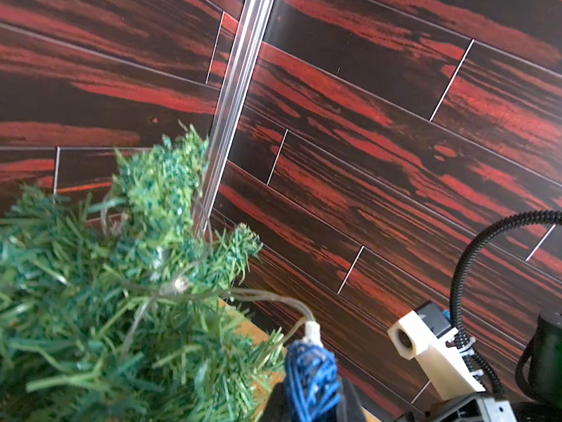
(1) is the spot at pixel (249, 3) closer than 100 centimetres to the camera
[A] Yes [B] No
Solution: A
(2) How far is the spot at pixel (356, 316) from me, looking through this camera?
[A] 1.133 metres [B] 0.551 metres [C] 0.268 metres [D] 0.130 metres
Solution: B
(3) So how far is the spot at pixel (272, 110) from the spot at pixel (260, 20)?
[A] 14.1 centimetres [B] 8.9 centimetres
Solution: A
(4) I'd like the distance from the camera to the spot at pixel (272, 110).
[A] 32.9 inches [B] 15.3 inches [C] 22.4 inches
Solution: C
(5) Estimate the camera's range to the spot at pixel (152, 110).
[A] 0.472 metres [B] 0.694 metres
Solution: A
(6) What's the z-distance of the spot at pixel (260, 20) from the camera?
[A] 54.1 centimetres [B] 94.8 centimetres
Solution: A
